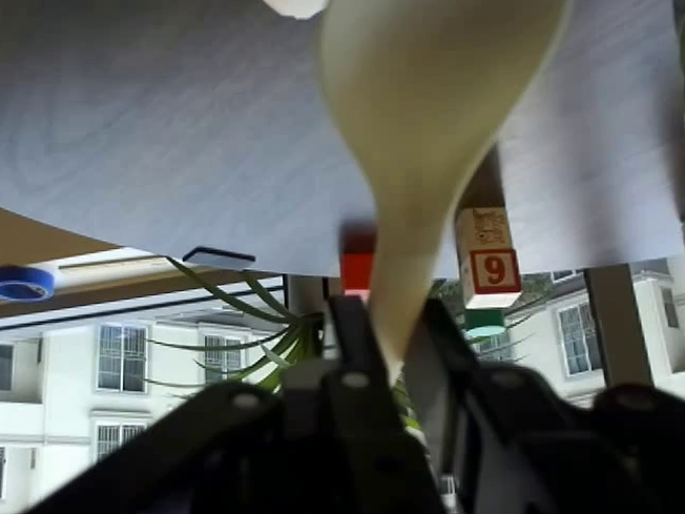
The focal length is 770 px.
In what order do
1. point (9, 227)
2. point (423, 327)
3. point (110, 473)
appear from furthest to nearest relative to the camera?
point (9, 227) > point (423, 327) > point (110, 473)

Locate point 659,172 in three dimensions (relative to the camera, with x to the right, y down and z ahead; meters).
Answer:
(0.185, -0.050, 0.486)

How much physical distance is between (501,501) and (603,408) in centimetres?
2.4

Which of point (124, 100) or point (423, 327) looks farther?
point (124, 100)

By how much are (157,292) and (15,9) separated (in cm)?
92.1

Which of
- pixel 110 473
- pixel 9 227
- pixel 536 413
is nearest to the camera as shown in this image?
pixel 110 473

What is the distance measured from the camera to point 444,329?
154 millimetres

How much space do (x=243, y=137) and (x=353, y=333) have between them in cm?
26.9

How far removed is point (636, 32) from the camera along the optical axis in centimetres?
34.6

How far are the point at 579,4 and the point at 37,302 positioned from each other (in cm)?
111.3

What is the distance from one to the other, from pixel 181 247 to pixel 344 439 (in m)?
0.46

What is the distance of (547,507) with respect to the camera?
0.10 metres

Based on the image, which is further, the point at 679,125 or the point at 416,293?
the point at 679,125

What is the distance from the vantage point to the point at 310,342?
987 millimetres

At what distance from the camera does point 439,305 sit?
0.540 feet

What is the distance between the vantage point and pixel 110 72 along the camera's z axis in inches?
13.16

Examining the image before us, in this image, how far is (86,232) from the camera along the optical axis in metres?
0.51

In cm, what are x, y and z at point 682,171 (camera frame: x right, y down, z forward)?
(19.9, -5.0, 48.8)

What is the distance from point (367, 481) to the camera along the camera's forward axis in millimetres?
95

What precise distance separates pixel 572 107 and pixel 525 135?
3.2 centimetres

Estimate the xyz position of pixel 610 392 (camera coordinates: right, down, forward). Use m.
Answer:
(0.042, 0.022, 0.130)

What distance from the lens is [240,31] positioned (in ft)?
1.04
